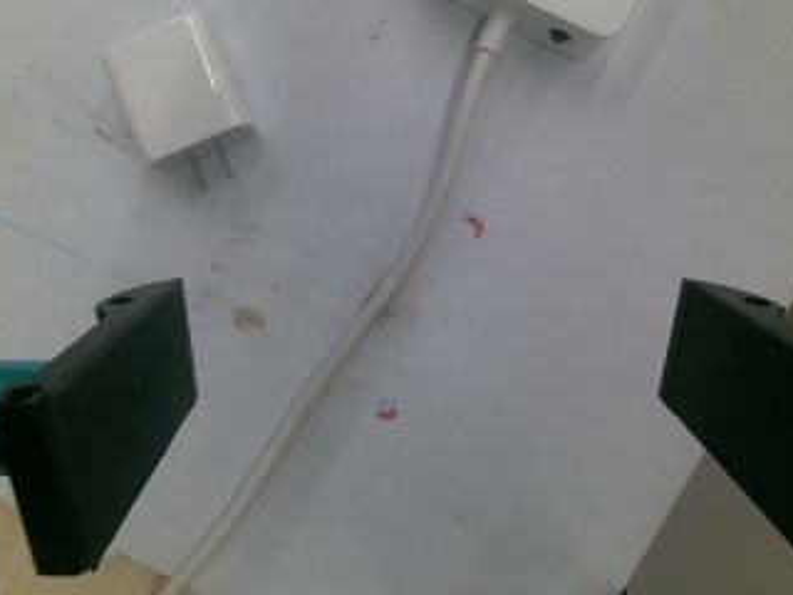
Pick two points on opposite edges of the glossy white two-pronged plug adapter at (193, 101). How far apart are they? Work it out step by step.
Actual size ≈ 4.6 cm
Endpoints: (131, 128), (236, 84)
Apparent size = √((236 − 131)² + (128 − 84)²) = 114 px
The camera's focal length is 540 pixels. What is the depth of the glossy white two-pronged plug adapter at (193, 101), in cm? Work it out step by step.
Depth = focal length × actual size ÷ apparent size = 540 × 4.6 ÷ 114 = 21.8 cm
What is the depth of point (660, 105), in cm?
23.2
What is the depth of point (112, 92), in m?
0.241
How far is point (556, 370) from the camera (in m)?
0.250
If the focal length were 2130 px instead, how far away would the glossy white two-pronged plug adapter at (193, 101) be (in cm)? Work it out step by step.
Depth = focal length × actual size ÷ apparent size = 2130 × 4.6 ÷ 114 = 85.9 cm
